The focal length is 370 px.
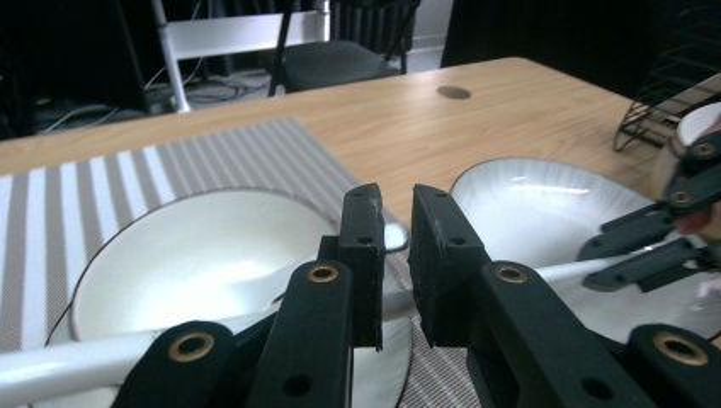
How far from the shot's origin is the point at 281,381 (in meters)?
0.047

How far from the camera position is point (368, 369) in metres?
0.194

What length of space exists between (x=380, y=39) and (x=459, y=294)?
2583 millimetres

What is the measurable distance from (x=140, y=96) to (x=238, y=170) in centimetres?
140.1

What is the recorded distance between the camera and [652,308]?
0.241m

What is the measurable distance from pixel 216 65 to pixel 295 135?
1.869 metres

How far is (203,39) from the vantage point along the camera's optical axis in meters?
1.653

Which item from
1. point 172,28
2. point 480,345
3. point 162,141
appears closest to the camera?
point 480,345

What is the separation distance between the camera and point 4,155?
0.343m

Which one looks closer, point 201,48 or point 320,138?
point 320,138

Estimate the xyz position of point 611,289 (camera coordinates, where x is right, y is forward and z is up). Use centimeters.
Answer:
(10.7, 15.7, -3.6)

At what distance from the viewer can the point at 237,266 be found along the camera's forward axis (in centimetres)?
21.0

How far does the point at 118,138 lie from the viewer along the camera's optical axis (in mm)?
378

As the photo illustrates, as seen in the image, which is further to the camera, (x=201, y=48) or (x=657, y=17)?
(x=201, y=48)

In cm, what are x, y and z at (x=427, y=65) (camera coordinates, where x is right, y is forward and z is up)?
(45.2, 248.7, 94.1)

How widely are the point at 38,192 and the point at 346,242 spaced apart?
0.351 m

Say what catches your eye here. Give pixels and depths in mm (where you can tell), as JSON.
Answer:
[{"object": "handle", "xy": [75, 361]}, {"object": "bowl", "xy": [187, 262], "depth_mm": 198}]

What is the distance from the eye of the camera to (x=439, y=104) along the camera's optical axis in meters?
0.501
